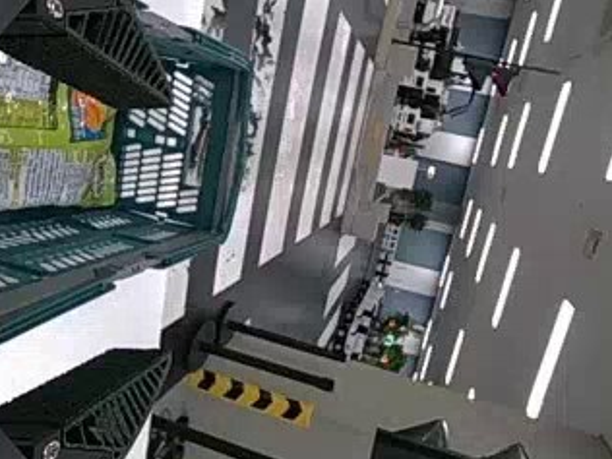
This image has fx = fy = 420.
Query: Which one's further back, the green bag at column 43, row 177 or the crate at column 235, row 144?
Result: It would be the crate.
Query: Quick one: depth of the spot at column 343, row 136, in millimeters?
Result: 5223 millimeters or so.
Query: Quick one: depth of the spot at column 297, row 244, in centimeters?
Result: Close to 441.5 centimeters.
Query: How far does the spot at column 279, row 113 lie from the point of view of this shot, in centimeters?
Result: Roughly 301.6 centimeters from the viewpoint.
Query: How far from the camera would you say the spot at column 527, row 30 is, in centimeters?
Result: The depth is 954.3 centimeters.
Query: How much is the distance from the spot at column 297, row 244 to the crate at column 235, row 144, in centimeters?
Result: approx 396.2 centimeters
